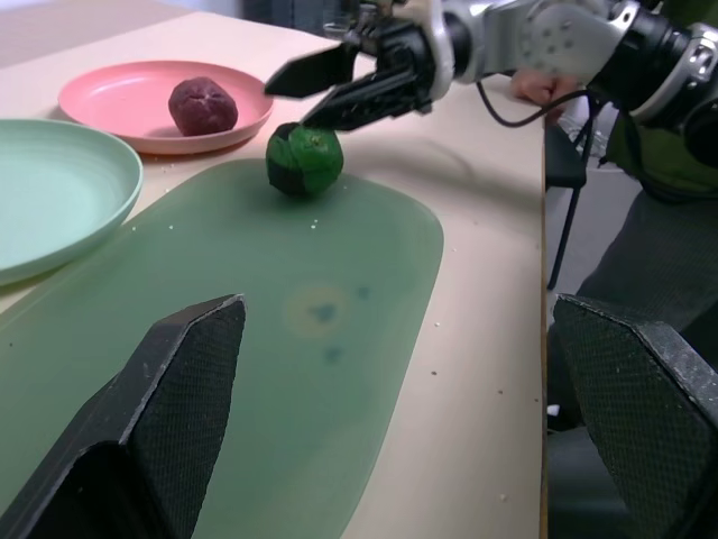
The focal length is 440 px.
- depth of the spot at (220, 225)
Report lengths in m. Tell me briefly.
- Maybe 0.312 m.
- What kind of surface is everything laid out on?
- A pale tabletop, partly covered by a mat
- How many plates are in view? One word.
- Two
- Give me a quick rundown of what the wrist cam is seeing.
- Two black gripper fingers frame a pale table with a green mat, a pink plate holding a dark purplish ball, and a mint green plate. A green ball sits at the far end of the mat, with another robot arm's gripper right by it. Part of a person is visible on the right, beyond the table edge.
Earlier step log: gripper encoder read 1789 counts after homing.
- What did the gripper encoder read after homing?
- It read 1789 counts after homing.
- quick q: the spot at (103, 101) under 0.3 m from the cam? Answer yes or no.
- No
- How far into the scene is the dark green ball at (304, 161), counting from the camera (m)? Tell me briefly.
- It's about 0.312 m away.
